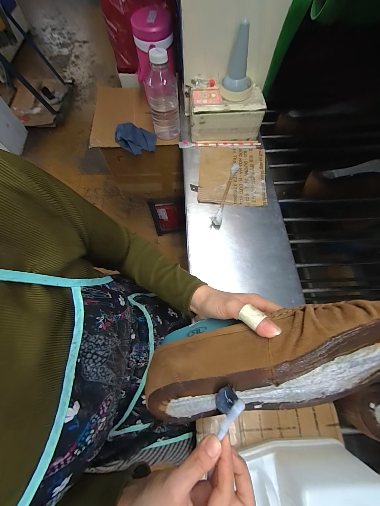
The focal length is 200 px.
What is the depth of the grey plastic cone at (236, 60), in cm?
46.2
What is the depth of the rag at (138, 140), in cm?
66.5
